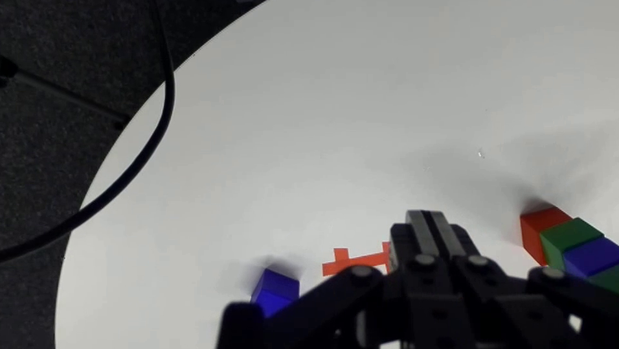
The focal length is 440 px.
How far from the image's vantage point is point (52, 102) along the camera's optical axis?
4.167 ft

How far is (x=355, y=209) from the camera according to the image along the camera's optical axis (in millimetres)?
556

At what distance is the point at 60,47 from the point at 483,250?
117.7cm

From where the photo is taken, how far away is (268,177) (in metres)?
0.544

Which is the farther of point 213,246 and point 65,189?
point 65,189

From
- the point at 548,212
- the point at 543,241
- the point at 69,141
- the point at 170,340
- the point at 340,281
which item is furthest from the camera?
the point at 69,141

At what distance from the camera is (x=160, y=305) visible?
59.9cm

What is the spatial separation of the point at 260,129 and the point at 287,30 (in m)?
0.115

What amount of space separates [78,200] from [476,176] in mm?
1214

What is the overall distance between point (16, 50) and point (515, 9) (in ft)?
4.085

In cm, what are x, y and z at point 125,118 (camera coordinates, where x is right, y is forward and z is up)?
(-47.1, 118.1, 14.3)

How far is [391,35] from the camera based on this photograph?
19.40 inches

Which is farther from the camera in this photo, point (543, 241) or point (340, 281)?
point (543, 241)

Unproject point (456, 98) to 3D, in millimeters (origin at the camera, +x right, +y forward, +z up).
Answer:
(173, 513, 89)

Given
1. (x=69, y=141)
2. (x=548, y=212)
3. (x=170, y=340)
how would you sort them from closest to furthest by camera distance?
1. (x=548, y=212)
2. (x=170, y=340)
3. (x=69, y=141)

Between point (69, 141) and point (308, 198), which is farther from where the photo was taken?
point (69, 141)

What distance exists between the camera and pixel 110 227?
0.564 metres

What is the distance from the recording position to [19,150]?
131.4 centimetres

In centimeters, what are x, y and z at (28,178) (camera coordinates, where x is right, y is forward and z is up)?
(-80.8, 134.0, -1.4)

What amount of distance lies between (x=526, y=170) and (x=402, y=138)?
0.165m

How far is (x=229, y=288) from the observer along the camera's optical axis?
59.1cm

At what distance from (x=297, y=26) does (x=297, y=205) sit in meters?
0.210

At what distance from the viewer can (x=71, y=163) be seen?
132.4cm
